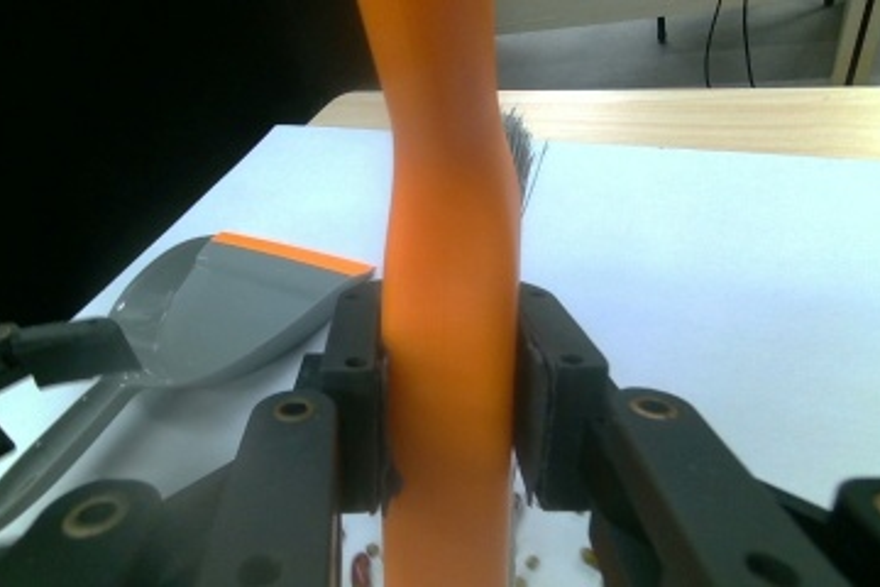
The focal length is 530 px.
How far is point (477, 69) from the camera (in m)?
0.076
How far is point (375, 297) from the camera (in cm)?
10.1
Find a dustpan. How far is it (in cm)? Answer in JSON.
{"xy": [216, 314], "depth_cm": 39.2}
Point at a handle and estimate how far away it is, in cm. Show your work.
Pixel: (451, 221)
Edge pixels: (381, 295), (518, 289)
Size in the image = √((518 − 381)² + (295 − 289)²) = 137 px
Actual size ≈ 2.2 cm
Distance = focal length × actual size / size in the image = 530 × 2.2 / 137 = 8.5 cm
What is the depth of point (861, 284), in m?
0.238
